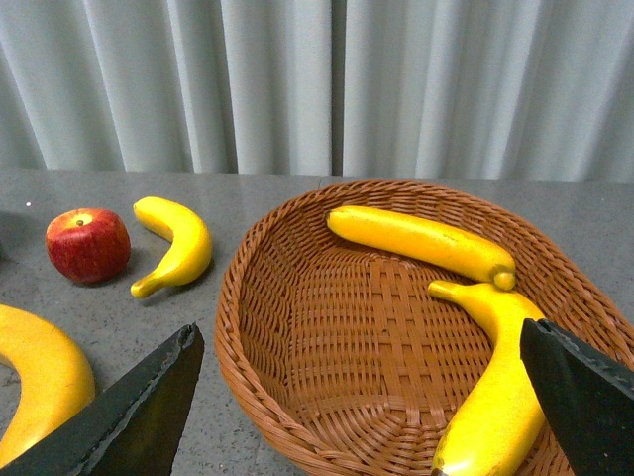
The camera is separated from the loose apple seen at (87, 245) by 35.7 centimetres.
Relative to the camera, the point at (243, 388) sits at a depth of 19.2 centimetres.
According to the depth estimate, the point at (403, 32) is 55.2 centimetres from the camera.
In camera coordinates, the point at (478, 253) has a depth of 33.2 centimetres.
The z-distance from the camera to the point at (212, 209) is 52.7 centimetres.
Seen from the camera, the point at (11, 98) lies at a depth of 64.1 centimetres.
